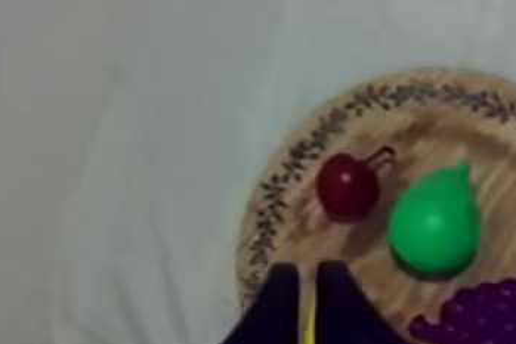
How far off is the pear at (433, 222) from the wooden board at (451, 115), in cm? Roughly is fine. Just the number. 11
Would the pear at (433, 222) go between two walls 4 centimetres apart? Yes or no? No
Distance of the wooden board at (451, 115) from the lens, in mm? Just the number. 463
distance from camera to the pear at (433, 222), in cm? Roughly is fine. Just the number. 40
